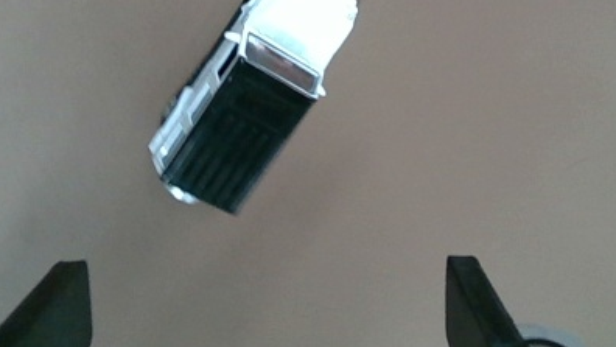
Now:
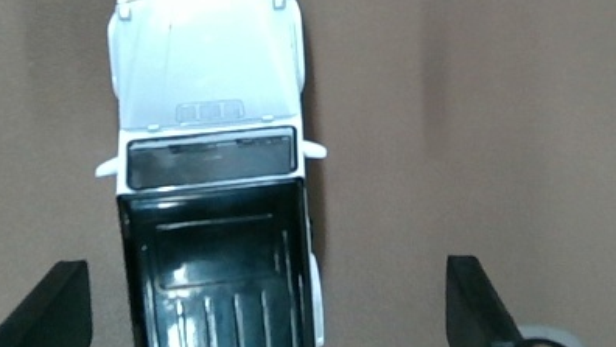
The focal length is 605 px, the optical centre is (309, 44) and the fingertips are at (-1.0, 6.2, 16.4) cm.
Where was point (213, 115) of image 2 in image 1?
[290, 46]
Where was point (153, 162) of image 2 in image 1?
[254, 49]
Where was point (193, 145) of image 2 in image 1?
[275, 53]
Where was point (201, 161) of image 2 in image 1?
[275, 61]
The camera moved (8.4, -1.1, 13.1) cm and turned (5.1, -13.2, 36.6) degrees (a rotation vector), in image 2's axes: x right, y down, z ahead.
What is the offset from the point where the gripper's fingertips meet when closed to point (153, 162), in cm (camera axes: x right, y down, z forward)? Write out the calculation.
In image 1: (254, 49)
Lens distortion: small
Corrected for the turn = (254, 49) rotated by (-5.1, 13.2, -36.6) degrees = (416, 89)
Parallax in x = 416 - 153 = 263 px
Pixels from centre = 416 - 309 = 107 px
Depth = (focal length · move right - pixels from centre · move ahead) / parallax = (605 · 8.4 - 107 · 13.1) / 263 = (5082 - 1401.7) / 263 = 3680.3 / 263 = 14.0 cm
Right of the camera = (x - centre x) · depth / focal length = (153 - 309) · 14.0 / 605 = -3.6 cm
Down from the camera = (y - centre y) · depth / focal length = (162 - 44) · 14.0 / 605 = 2.7 cm
From the fingertips = (right, down, depth) - fingertips = (-3.6, 2.7, 14.0) - (-1.0, 6.2, 16.4) = (-2.6, -3.5, -2.4) cm
Between the fingers? no
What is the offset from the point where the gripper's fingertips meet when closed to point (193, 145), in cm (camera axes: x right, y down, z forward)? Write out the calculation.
In image 1: (275, 53)
Lens distortion: small
Corrected for the turn = (275, 53) rotated by (-5.1, 13.2, -36.6) degrees = (436, 79)
Parallax in x = 436 - 193 = 243 px
Pixels from centre = 436 - 309 = 127 px
Depth = (focal length · move right - pixels from centre · move ahead) / parallax = (605 · 8.4 - 127 · 13.1) / 243 = (5082 - 1663.7) / 243 = 3418.3 / 243 = 14.1 cm
Right of the camera = (x - centre x) · depth / focal length = (193 - 309) · 14.1 / 605 = -2.7 cm
Down from the camera = (y - centre y) · depth / focal length = (145 - 44) · 14.1 / 605 = 2.4 cm
From the fingertips = (right, down, depth) - fingertips = (-2.7, 2.4, 14.1) - (-1.0, 6.2, 16.4) = (-1.7, -3.8, -2.3) cm
Between the fingers? no
